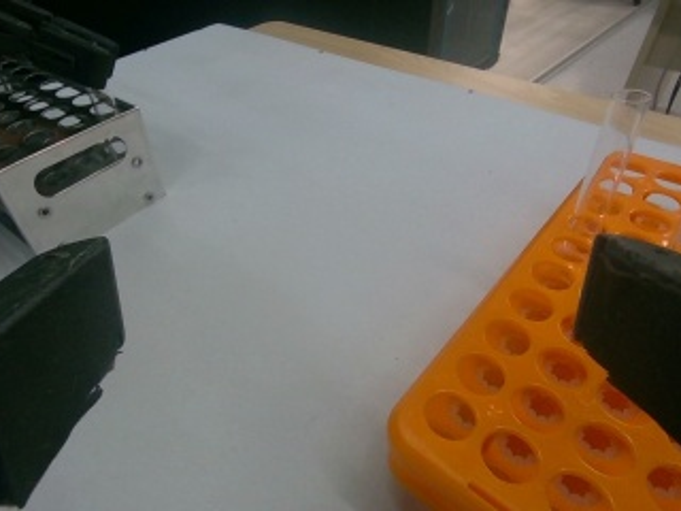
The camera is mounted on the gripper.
Distance of the metal rack @ <43, 160> from the lens? (Unit: millimetres) Leave out the unit.
Answer: 267
what is distance between the spot at <137, 480> and the metal rack @ <43, 160>
(Unit: millimetres) Leave out the unit.
Answer: 193
What distance separates the spot at <171, 237> from the camera? (Unit: millimetres) Leave out the unit.
Answer: 316
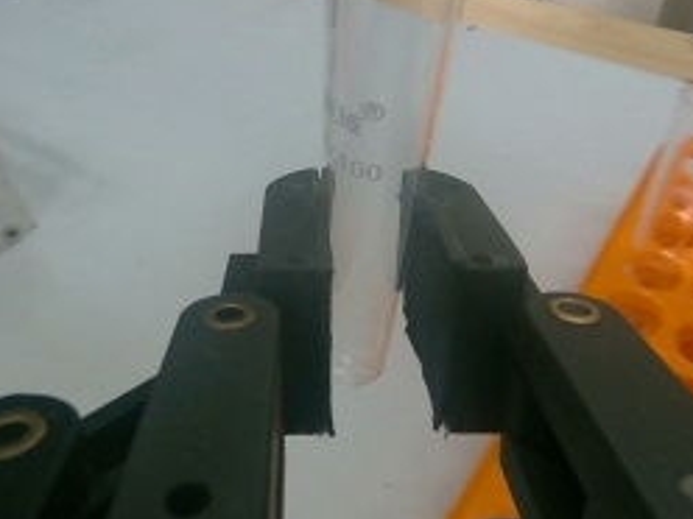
Distance of the spot at <568, 274> from the lens? (Unit: millimetres) Leave out the unit.
Answer: 275
what is distance between the spot at <518, 431> and the spot at <250, 221>
(Unit: millimetres) Leave out the unit.
Answer: 242
What distance separates the spot at <563, 263> from the camera? (Unit: millimetres) Leave out the unit.
Answer: 281
